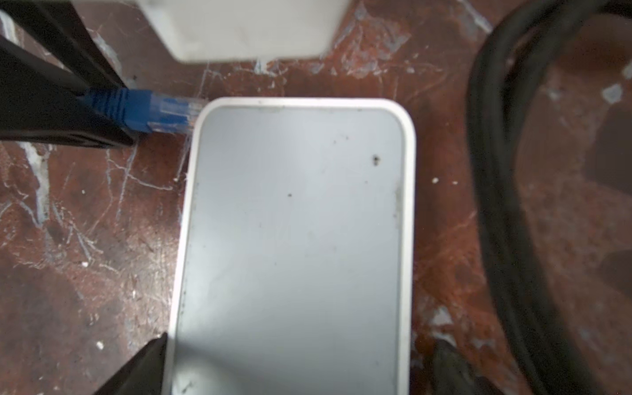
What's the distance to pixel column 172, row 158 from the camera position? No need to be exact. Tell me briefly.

Maybe 119mm.

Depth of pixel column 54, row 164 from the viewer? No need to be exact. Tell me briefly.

Around 125mm.

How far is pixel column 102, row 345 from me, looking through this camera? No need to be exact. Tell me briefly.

Its depth is about 115mm.

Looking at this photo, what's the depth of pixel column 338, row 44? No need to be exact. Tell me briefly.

Depth: 116mm.

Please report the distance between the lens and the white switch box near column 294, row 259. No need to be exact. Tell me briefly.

Depth: 90mm.

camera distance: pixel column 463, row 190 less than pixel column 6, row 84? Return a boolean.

false

